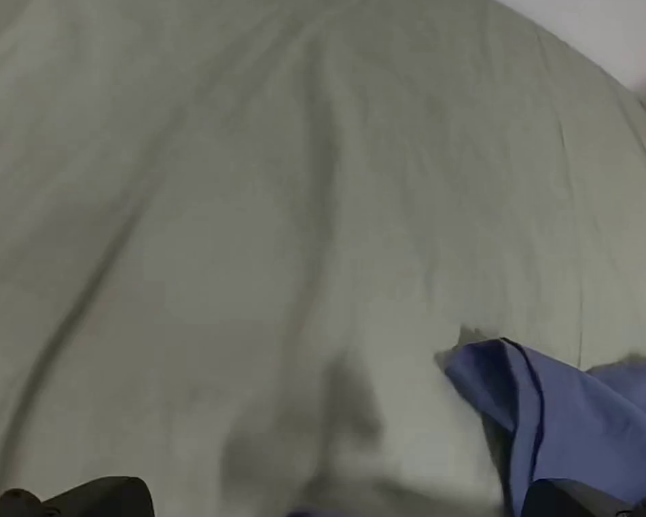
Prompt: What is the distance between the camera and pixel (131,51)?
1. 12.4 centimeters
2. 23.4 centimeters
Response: 2

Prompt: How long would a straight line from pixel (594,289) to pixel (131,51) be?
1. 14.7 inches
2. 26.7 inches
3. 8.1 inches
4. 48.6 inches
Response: 1

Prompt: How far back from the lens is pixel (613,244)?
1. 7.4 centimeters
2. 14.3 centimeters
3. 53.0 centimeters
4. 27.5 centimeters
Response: 4

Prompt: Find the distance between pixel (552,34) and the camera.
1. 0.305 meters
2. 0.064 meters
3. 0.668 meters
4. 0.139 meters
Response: 3

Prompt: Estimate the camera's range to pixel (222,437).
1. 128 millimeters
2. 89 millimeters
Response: 1

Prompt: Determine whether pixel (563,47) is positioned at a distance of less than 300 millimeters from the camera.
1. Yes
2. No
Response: 2

